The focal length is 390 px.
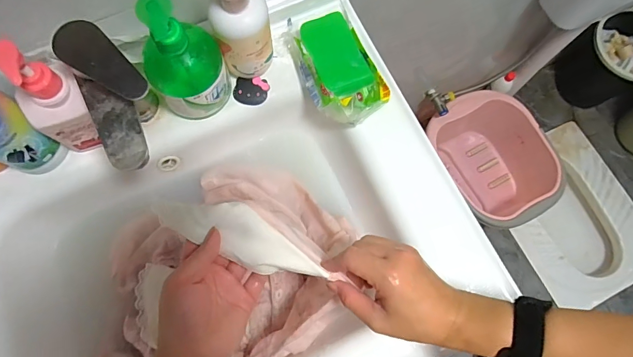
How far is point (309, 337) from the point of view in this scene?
0.431 meters

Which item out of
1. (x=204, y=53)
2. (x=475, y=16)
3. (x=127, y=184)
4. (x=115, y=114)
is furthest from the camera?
(x=475, y=16)

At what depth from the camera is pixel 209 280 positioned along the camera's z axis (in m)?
0.344

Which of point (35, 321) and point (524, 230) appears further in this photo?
point (524, 230)

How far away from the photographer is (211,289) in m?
0.342

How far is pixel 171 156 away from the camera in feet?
1.636

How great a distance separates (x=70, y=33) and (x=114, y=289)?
295 mm

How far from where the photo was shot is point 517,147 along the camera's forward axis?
1251 mm

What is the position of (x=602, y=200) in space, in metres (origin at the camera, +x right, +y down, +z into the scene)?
(0.987, 0.077, 1.336)

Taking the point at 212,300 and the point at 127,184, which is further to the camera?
the point at 127,184

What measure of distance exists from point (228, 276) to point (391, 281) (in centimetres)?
14.8

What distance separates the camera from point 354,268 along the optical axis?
1.041 feet

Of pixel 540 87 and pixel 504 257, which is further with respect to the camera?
pixel 540 87

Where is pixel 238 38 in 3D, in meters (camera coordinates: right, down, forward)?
(-0.082, -0.147, 0.412)

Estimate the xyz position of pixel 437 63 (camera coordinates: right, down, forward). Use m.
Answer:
(0.400, -0.378, 1.287)

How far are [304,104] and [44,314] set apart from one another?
0.390 m

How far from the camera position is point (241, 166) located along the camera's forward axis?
1.751 feet

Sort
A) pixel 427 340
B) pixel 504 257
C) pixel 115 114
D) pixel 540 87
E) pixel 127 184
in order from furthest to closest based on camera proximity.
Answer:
pixel 540 87
pixel 504 257
pixel 127 184
pixel 115 114
pixel 427 340

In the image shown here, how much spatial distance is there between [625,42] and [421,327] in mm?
1545

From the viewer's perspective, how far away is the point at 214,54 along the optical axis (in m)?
0.425

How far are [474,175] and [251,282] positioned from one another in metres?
1.155

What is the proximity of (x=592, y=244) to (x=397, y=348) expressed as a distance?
49.92 inches

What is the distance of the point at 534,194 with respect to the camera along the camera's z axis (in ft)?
4.140
